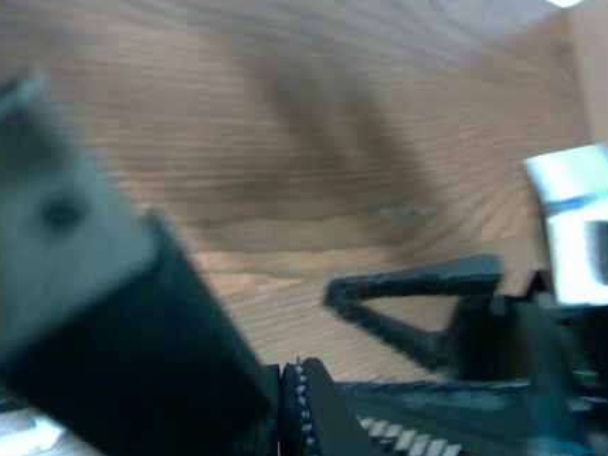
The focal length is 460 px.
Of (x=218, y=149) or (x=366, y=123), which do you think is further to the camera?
(x=366, y=123)

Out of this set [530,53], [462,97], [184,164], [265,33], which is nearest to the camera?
[184,164]

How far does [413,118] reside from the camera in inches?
18.65

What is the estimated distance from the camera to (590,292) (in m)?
0.151

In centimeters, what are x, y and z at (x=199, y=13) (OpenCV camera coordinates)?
(-7.7, -15.7, 32.9)

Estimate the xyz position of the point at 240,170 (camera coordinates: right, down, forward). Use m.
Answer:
(-0.047, -0.042, 0.334)

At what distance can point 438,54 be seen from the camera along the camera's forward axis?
52.1 centimetres

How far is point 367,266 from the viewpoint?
0.403 meters

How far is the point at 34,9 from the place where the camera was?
0.259 m

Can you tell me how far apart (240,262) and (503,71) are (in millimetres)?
479

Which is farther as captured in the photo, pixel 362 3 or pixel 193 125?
pixel 362 3

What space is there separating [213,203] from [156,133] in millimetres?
59

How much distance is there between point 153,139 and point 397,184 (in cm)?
23.9

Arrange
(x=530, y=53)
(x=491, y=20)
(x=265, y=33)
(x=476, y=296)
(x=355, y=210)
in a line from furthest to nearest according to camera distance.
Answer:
1. (x=530, y=53)
2. (x=491, y=20)
3. (x=355, y=210)
4. (x=265, y=33)
5. (x=476, y=296)

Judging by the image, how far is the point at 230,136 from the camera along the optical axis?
33.3 cm

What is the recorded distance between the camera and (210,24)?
33.4cm

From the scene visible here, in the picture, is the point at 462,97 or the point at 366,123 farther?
the point at 462,97

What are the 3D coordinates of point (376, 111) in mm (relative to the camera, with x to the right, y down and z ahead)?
(68, -111, 439)

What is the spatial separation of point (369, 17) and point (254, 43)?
0.152 meters

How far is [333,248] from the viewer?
38.1 cm

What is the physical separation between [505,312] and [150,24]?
10.94 inches

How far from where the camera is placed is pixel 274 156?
13.99 inches

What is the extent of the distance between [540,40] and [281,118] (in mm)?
537
